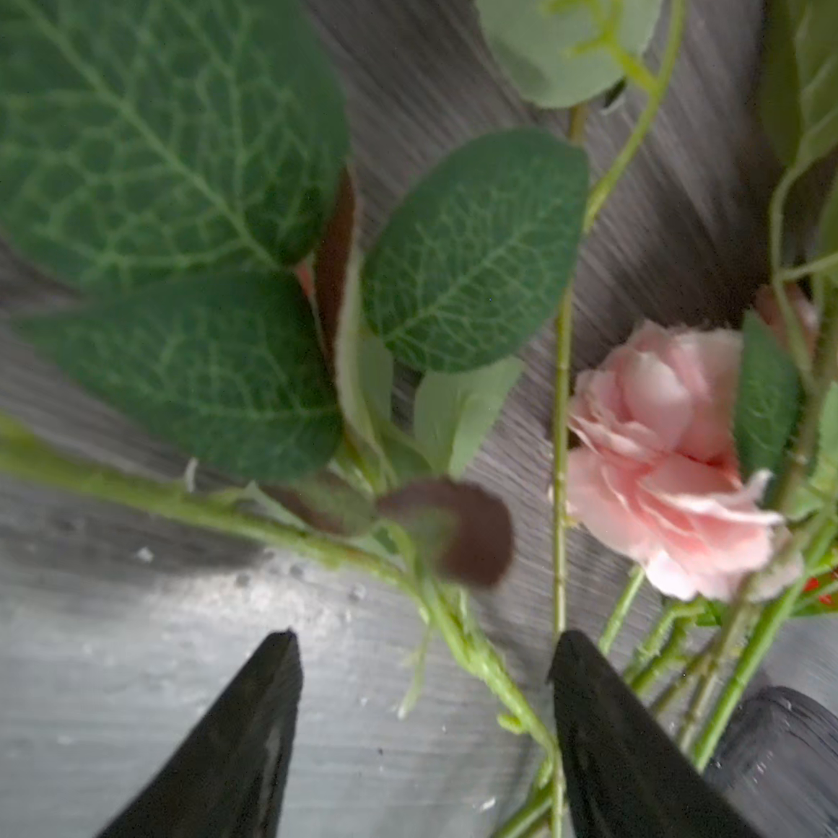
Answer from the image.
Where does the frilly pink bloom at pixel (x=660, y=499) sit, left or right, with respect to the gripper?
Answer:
right
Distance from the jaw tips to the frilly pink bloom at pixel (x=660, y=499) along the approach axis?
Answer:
24 millimeters
